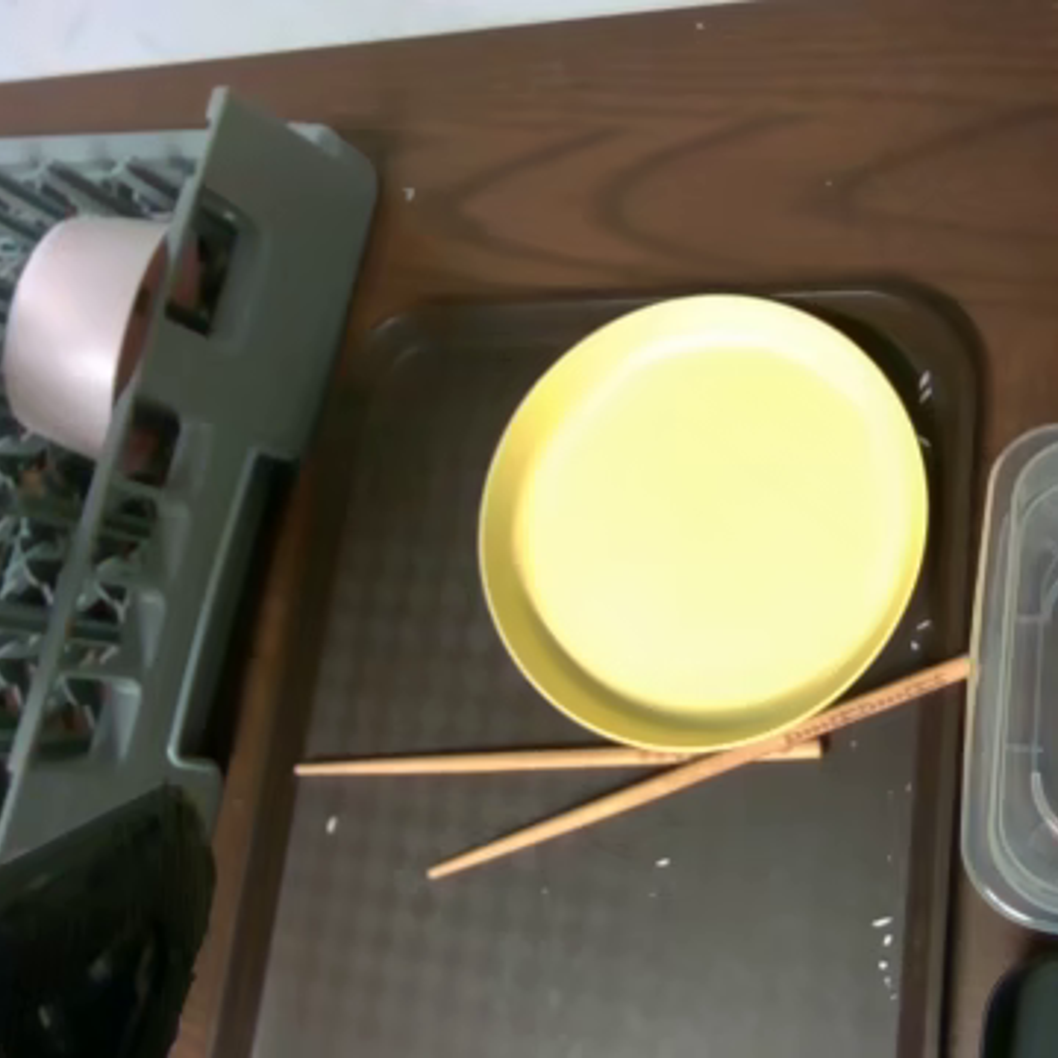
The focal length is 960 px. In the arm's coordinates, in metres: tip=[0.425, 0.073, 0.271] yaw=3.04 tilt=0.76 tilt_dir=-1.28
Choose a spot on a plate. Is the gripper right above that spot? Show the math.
Plate: pixel (706, 504)
Going straight down, the gripper lands at: (924, 809)
Error right in the picture ~ -0.081 m
Error up in the picture ~ 0.119 m
Picture right, in the arm's axes = (cos(yaw), sin(yaw)) = (cos(3.04), sin(3.04)) = (-0.995, 0.101)
Picture up, in the arm's axes = (-sin(yaw), cos(yaw)) = (-0.101, -0.995)
Move = error right * picture right + error up * picture up = -0.081 * (-0.995, 0.101) + 0.119 * (-0.101, -0.995) = (0.069, -0.127) m
Target = tip + move = (0.425, 0.073) + (0.069, -0.127) = (0.494, -0.054) m
Length of the move = sqrt(0.069**2 + (-0.127)**2) = 0.145 m
Lined up (within 0.02 m)? 0.145 >= 0.02, so no
